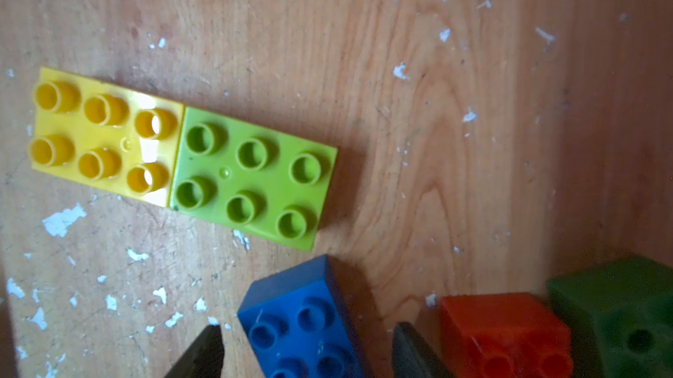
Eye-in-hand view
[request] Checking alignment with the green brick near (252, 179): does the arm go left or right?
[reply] Left.
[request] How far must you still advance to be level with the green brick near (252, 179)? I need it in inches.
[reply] 0.7 in.
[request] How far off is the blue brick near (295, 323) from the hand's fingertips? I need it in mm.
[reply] 10 mm.
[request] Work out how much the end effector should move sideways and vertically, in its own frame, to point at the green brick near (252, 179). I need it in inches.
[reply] Left 0.7 in, up 1.8 in.
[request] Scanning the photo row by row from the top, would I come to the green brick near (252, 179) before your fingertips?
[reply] Yes.
